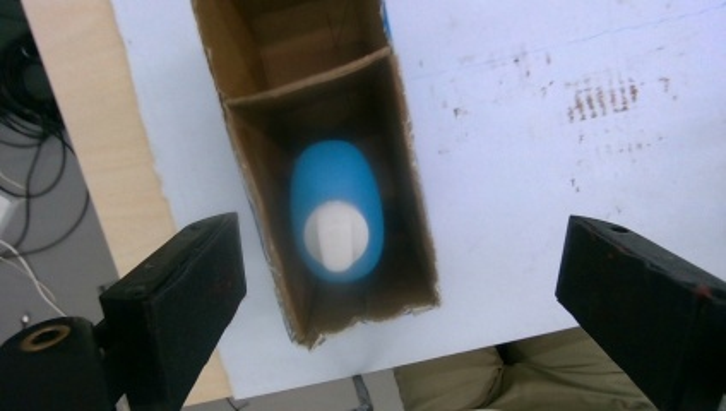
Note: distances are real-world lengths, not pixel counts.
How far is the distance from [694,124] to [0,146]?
1.512 m

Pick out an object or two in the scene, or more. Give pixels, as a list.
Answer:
- bottle (336, 211)

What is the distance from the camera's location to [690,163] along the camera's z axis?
0.391 metres

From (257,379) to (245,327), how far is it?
0.062 metres

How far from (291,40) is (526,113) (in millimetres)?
246

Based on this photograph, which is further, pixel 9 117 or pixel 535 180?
pixel 9 117

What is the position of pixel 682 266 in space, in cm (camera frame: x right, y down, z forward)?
(5.9, 1.1, 6.9)

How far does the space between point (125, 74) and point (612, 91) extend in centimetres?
50.1

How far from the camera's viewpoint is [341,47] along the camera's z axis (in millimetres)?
363

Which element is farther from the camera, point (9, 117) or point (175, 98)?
point (9, 117)

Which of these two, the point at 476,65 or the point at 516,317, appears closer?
the point at 476,65

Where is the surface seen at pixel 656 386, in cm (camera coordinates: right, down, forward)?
(5.5, 3.4, 6.9)

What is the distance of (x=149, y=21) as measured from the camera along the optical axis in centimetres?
37.1

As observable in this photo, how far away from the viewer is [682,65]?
37.7 cm

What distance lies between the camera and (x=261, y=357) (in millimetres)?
409

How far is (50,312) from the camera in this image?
109.5 centimetres

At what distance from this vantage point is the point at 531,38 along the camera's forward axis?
369 millimetres

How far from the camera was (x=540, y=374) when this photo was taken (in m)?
0.550
